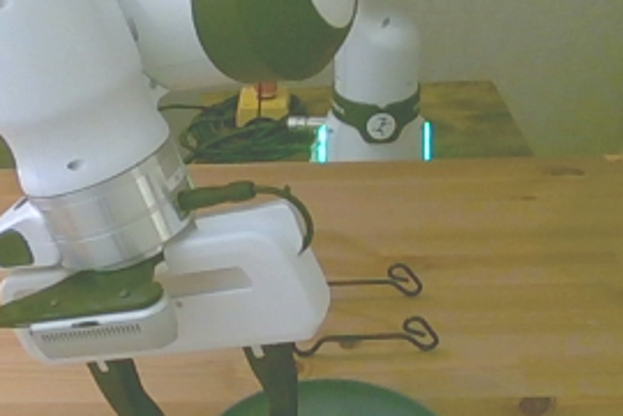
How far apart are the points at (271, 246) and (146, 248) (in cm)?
6.7
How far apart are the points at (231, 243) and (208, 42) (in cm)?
10.6
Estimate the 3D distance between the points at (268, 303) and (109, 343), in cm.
11.4
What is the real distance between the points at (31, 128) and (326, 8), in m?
0.16
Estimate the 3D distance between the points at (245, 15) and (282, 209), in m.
0.10
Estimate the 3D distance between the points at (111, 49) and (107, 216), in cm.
8.5
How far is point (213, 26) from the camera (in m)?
0.46
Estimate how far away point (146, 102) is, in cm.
48.1
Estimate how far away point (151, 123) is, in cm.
47.9
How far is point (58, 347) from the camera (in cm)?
56.6
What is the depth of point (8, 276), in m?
0.54
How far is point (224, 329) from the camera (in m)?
0.51
